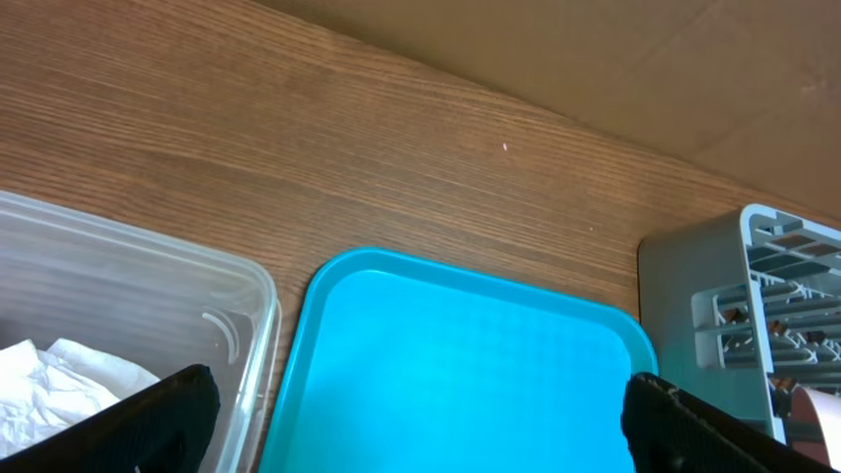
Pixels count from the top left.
Tell me the sideways offset of the napkin at 53,386 relative to the end effector. Round it. Answer: Left: 18 centimetres
Tell me how much farther the gripper must advance to line up with the napkin at 53,386. Round it. Answer: About 8 centimetres
